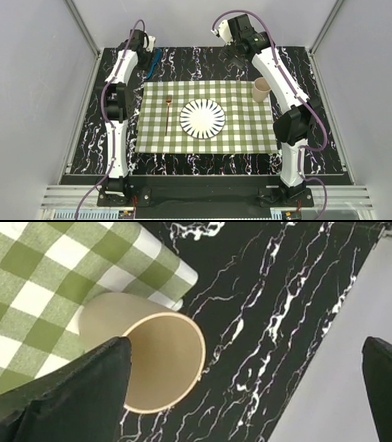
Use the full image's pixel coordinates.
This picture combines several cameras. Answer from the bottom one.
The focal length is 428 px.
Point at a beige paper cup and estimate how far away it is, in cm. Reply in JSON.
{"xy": [152, 354], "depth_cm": 36.0}
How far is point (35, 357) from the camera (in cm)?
35.8
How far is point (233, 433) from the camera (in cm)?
53.4
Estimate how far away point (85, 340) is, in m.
0.360
